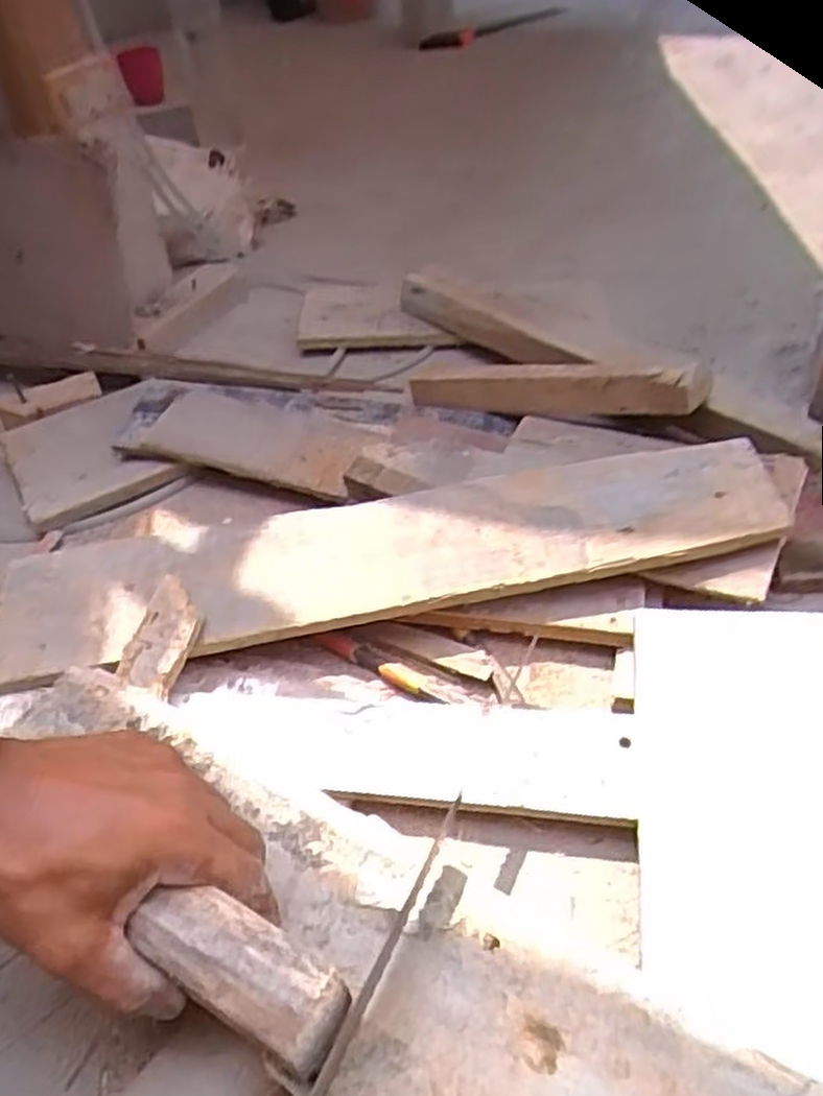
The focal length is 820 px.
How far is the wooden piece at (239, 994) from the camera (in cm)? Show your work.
Edge pixels: (144, 899), (333, 1044)
Actual size ~ 9.5 cm
Apparent size = sqrt((333 - 144)**2 + (1044 - 899)**2) = 238 px
Distance from the camera = focal length * actual size / apparent size = 820 * 9.5 / 238 = 32.7 cm
